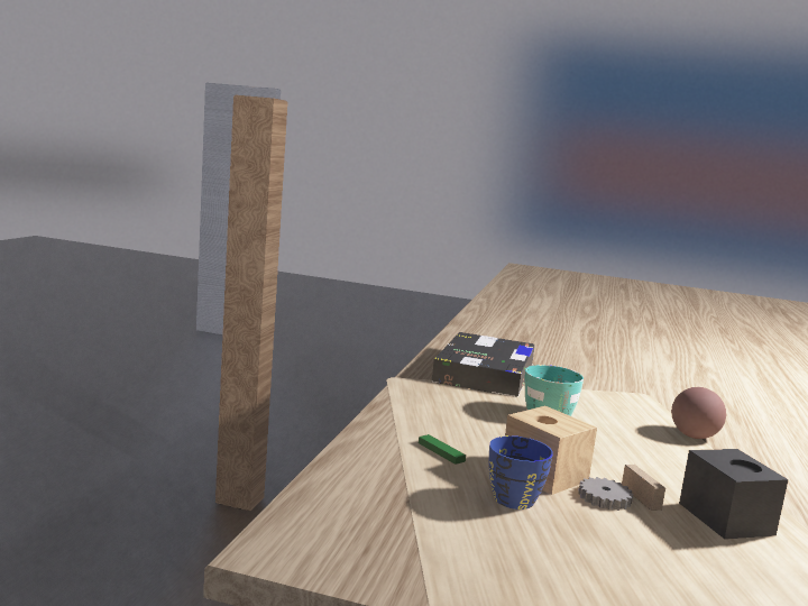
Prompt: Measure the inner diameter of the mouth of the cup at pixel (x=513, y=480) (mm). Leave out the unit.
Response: 60

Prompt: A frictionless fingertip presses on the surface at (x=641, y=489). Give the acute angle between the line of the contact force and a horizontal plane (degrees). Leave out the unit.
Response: 0

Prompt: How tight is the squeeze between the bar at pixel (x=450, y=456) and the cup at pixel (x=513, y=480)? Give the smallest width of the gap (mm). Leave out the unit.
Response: 65

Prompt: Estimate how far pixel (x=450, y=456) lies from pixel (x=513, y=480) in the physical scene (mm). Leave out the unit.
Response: 123

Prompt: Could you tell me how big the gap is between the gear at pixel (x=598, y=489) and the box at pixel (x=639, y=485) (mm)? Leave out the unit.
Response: 7

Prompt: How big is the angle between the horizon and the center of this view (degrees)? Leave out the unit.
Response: 12

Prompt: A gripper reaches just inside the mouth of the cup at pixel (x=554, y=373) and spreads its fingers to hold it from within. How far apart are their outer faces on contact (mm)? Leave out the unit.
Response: 73

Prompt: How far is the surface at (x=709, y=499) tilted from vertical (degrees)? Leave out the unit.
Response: 0

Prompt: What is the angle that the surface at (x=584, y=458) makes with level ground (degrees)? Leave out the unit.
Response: 90

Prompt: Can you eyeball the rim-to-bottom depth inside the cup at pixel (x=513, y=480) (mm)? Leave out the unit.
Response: 48

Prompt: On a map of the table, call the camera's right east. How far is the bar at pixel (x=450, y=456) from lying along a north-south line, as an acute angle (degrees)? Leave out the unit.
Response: 40

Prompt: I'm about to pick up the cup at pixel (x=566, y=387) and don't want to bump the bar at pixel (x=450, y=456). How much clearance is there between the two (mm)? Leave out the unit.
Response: 169

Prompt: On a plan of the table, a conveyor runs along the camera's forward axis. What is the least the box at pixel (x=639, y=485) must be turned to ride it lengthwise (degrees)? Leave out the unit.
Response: 17

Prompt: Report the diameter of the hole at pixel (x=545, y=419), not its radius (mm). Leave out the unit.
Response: 25

